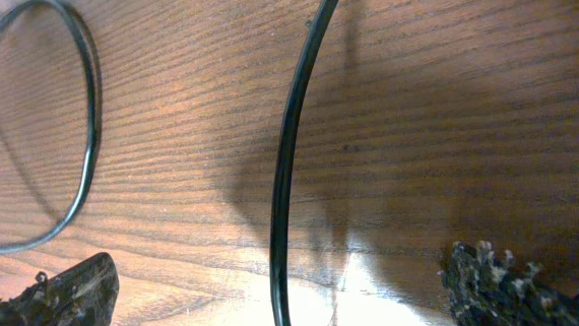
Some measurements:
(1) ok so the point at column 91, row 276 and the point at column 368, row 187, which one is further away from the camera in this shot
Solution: The point at column 368, row 187
